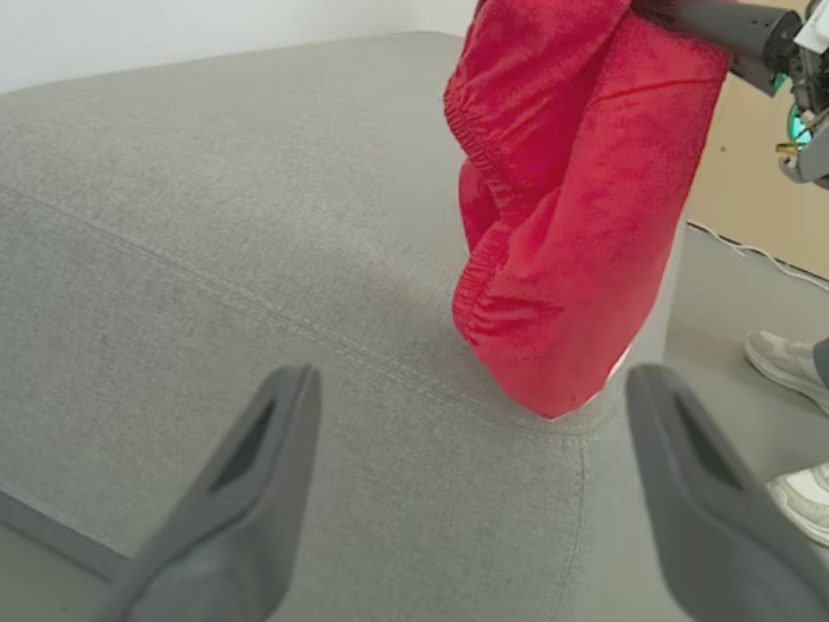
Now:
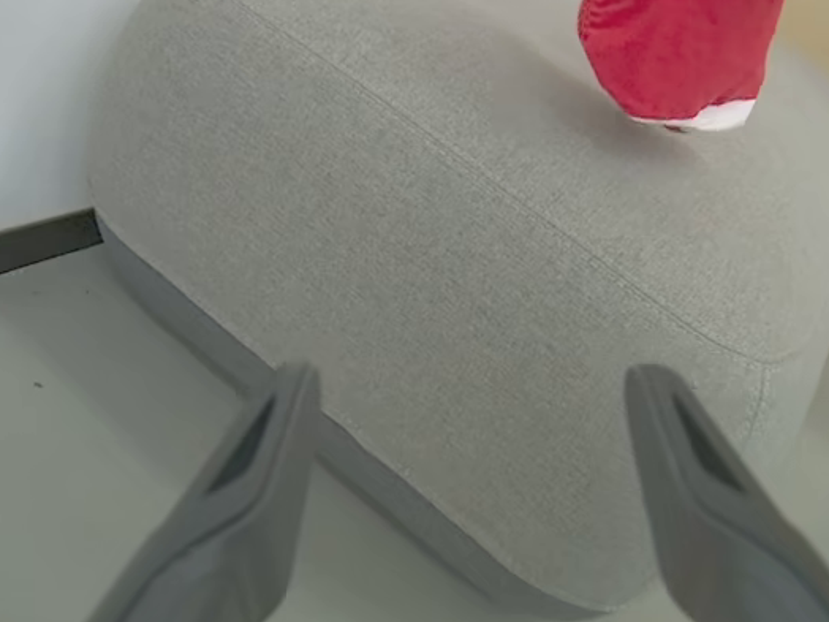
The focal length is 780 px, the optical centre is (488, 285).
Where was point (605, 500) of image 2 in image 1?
[455, 605]
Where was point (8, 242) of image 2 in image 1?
out of view
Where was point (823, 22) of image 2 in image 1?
hidden
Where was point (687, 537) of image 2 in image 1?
on the gripper
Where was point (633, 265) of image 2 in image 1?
[428, 367]
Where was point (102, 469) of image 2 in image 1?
out of view
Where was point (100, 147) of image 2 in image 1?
out of view
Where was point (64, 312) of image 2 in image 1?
out of view
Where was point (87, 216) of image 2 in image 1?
out of view
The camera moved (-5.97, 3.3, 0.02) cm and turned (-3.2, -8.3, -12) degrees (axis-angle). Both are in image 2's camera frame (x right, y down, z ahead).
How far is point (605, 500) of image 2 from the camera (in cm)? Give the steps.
Same point in image 1: (455, 605)
Lens distortion: small
Without the rotation = (455, 605) rotated by (3.2, 8.3, 12) degrees = (507, 553)
Disparity in x = 507 − 605 = -98 px
Pixels from centre = 507 − 488 = 19 px
Depth = (focal length × move right − pixels from centre × move ahead) / disparity = (780 × (-5.97) − 19 × 0.02) / (-98) = (-4656.6 − 0.38) / (-98) = -4656.98 / (-98) = 47.5 cm
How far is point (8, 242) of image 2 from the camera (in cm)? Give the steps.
Same point in image 1: out of view, so can't triangulate
Estimated depth ≈ 66.9 cm
